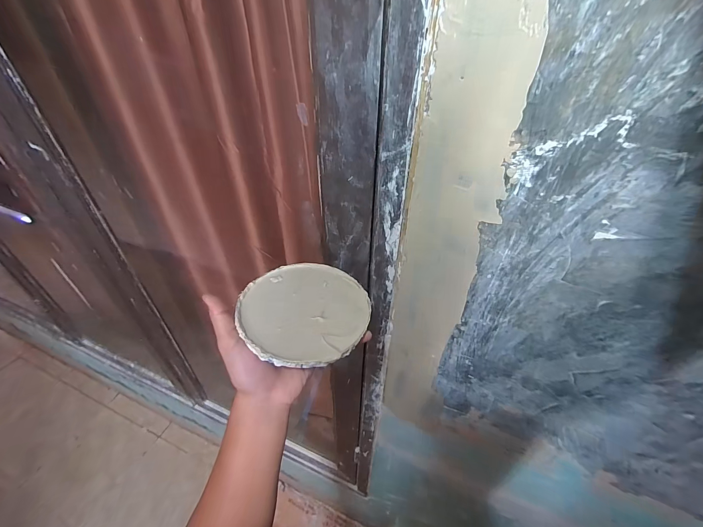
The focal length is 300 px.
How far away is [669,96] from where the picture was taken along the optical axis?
0.209 meters

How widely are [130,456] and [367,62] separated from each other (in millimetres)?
1822

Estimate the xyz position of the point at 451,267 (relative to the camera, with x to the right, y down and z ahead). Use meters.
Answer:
(0.121, 0.005, 0.361)

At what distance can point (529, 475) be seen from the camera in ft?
1.790

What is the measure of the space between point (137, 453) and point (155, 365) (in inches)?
20.92

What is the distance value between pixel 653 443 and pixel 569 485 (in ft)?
0.655

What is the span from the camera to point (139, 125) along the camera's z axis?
72.1 cm

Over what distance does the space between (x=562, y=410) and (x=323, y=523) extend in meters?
1.226

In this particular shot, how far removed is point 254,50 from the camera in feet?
1.846

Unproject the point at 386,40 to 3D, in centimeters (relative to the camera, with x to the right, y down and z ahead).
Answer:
(3.0, -19.5, 26.1)

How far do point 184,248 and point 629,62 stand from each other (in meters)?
1.023

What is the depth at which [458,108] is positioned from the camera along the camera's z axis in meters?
0.262

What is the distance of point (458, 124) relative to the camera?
0.270 metres

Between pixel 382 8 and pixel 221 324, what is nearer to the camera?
pixel 382 8

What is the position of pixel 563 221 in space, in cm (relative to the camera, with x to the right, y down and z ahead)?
(20.0, -4.0, 28.3)

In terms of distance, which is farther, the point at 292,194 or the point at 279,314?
the point at 292,194

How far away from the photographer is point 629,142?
0.758 ft

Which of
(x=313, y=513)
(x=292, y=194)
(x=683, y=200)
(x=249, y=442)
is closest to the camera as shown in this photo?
(x=683, y=200)

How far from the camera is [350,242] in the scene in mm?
413

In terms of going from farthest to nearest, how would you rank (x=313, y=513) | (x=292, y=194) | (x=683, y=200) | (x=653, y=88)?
1. (x=313, y=513)
2. (x=292, y=194)
3. (x=683, y=200)
4. (x=653, y=88)

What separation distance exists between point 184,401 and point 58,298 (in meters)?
0.666

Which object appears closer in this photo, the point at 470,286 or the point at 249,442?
the point at 249,442

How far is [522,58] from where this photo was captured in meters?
0.227
